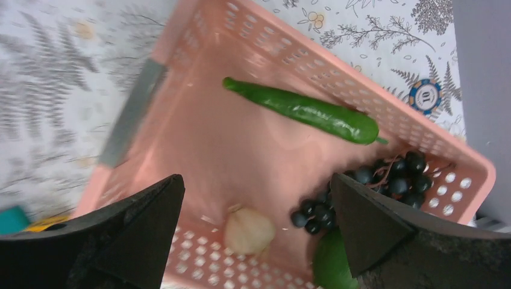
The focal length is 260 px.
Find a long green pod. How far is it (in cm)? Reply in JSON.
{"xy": [346, 123], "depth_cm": 25.5}
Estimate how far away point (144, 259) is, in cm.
9.8
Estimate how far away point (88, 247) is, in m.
0.067
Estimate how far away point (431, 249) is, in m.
0.062
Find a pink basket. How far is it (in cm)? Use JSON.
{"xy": [254, 159], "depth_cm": 27.5}
